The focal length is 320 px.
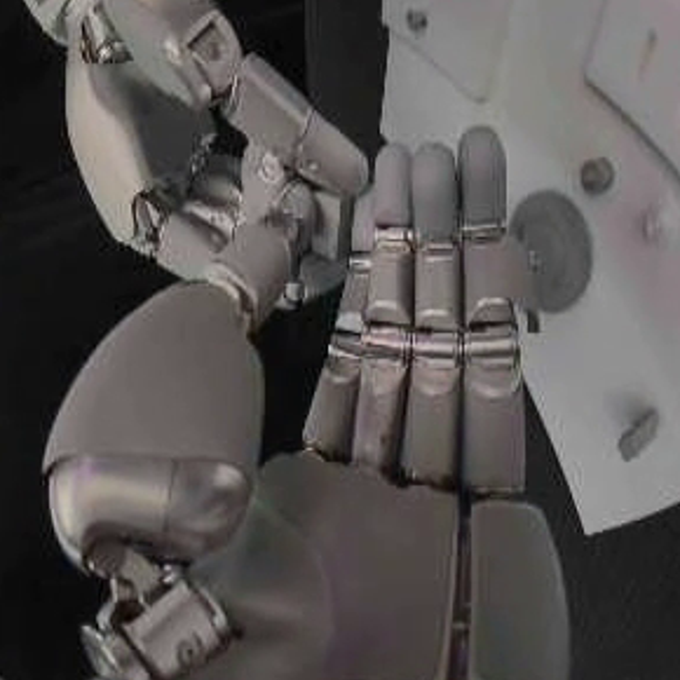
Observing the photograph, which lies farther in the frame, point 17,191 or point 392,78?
point 17,191

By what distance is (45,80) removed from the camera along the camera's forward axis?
0.699 meters

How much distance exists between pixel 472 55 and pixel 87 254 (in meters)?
1.172

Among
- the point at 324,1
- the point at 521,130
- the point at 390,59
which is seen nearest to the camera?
the point at 521,130

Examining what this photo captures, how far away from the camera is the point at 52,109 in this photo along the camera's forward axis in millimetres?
799

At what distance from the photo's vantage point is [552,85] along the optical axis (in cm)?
13.7

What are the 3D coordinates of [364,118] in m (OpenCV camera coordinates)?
(0.041, -0.249, 0.408)

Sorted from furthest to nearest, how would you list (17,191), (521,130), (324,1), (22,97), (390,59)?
(17,191) > (22,97) > (324,1) > (390,59) > (521,130)

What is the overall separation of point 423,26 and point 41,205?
1.580 metres

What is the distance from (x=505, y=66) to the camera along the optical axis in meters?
0.162

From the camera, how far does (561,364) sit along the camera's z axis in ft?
0.643

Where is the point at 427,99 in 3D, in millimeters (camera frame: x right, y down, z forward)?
(86, -170, 253)

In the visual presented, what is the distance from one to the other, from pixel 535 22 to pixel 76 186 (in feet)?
5.201

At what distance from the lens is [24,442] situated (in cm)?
55.9

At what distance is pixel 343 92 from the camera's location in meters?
0.450

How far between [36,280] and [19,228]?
36.7 centimetres

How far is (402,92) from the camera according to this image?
28.9cm

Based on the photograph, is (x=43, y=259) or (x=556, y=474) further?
(x=43, y=259)

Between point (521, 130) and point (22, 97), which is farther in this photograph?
point (22, 97)

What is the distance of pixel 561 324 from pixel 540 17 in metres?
0.150

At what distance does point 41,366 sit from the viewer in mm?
652

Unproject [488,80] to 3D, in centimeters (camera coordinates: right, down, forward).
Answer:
(10.7, -13.3, 17.6)
